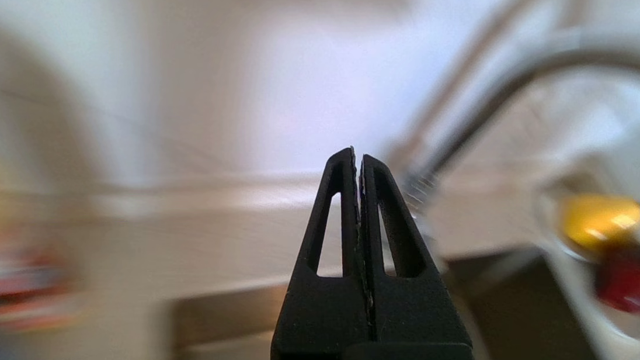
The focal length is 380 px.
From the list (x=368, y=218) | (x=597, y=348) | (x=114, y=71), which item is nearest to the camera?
(x=368, y=218)

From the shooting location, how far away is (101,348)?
1.048 feet

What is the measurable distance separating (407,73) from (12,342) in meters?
0.392

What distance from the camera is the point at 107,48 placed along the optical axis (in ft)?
0.758

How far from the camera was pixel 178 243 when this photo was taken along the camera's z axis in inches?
15.31

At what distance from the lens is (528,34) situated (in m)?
0.322

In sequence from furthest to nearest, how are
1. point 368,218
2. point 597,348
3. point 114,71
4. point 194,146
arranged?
1. point 597,348
2. point 194,146
3. point 114,71
4. point 368,218

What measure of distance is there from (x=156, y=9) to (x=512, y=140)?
0.442 meters

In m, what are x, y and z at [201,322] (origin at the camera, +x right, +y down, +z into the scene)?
(-0.112, 0.136, 0.357)

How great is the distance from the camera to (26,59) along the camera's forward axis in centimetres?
22.3

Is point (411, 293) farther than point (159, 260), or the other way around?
point (159, 260)

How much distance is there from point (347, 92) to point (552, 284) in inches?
17.22

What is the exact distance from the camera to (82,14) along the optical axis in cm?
21.0

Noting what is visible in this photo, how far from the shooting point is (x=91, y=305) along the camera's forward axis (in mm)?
335

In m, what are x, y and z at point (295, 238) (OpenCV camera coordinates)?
(-0.028, 0.067, 0.433)

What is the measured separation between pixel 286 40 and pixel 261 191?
19.2cm

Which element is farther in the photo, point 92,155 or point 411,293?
point 92,155

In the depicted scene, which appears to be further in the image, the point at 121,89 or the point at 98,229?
the point at 98,229

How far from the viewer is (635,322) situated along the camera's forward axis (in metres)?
0.490

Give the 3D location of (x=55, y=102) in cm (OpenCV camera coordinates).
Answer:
(-18.1, -5.3, 25.4)

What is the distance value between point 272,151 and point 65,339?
9.50 inches

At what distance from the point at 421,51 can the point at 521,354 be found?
42.9 cm

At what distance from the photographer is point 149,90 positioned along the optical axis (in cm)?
26.7
